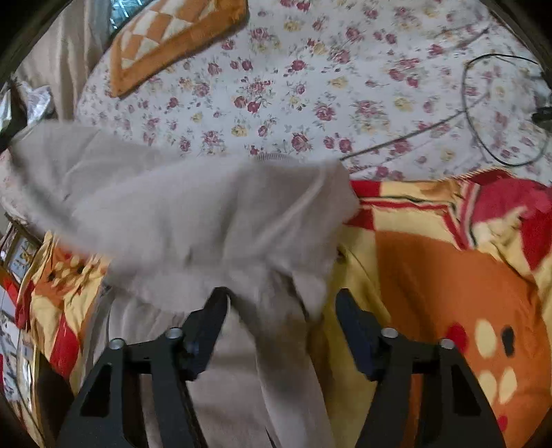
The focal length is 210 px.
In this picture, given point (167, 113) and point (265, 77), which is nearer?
point (265, 77)

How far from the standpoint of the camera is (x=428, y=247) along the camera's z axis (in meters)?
0.194

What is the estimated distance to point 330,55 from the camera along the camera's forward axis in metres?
0.240

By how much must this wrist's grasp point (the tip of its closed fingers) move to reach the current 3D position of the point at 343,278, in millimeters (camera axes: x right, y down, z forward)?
(59, 4, 62)

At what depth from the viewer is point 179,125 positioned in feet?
1.115

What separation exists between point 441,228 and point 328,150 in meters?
0.187

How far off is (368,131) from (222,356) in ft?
1.049

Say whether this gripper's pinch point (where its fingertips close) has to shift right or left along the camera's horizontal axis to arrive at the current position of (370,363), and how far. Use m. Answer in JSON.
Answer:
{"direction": "right", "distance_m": 0.033}

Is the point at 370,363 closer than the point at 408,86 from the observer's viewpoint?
Yes

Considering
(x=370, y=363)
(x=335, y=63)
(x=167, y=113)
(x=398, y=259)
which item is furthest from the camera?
(x=167, y=113)

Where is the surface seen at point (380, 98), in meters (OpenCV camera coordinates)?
(0.145, -0.196, 0.232)

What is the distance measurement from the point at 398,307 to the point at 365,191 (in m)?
0.172

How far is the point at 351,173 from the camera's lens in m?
0.291

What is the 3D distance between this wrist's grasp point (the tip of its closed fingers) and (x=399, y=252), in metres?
0.149

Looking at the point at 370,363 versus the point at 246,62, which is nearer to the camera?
the point at 370,363

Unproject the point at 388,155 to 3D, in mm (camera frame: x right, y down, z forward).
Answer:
(156, -114, 261)

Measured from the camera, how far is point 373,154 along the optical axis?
26.7cm

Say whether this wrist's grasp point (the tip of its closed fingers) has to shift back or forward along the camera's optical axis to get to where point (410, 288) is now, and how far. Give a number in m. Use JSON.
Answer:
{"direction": "forward", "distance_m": 0.039}

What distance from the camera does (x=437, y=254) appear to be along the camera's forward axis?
185 mm

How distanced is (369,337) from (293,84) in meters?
0.336

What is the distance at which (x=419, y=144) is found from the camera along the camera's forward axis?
9.33 inches

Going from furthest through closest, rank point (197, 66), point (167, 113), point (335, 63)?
point (167, 113)
point (197, 66)
point (335, 63)

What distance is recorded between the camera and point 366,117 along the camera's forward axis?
0.248 m

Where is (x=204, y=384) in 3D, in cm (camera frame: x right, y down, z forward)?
(-6.6, 13.1, 14.4)

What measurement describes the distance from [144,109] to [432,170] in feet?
1.902

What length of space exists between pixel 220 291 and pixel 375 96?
310 millimetres

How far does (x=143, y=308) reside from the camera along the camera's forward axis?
0.212 metres
